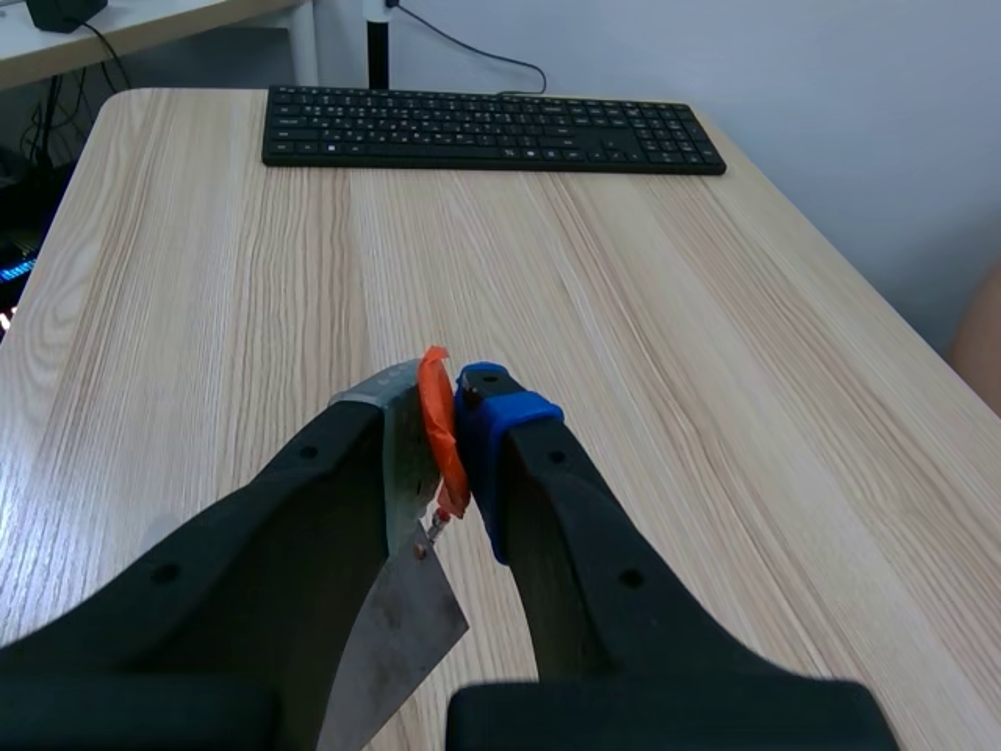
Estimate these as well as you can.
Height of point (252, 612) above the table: 0.197 m
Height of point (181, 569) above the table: 0.205 m
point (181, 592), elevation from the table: 0.207 m
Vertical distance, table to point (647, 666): 0.213 m
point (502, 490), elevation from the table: 0.181 m
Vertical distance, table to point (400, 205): 0.000 m
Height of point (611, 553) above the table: 0.207 m
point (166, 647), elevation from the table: 0.209 m
